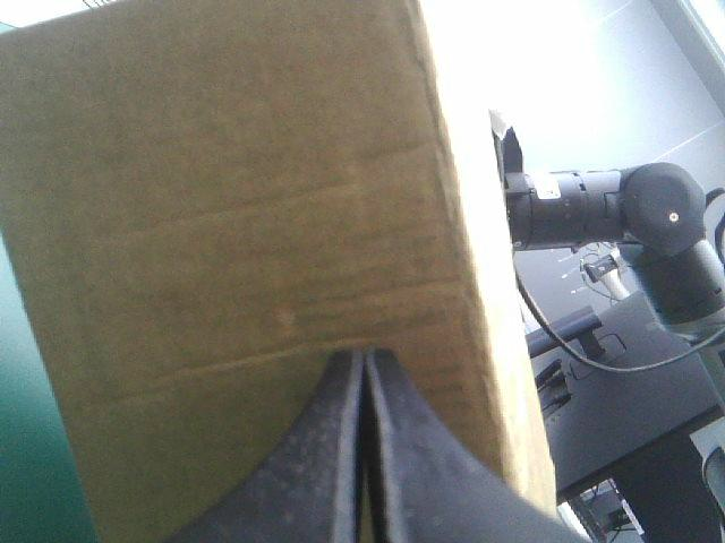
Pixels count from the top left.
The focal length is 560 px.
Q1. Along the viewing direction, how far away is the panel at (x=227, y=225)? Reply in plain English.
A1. Approximately 4.5 inches.

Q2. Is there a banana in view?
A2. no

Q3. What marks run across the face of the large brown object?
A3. faint crease-like lines

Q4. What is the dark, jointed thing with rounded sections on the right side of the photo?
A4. a robot arm

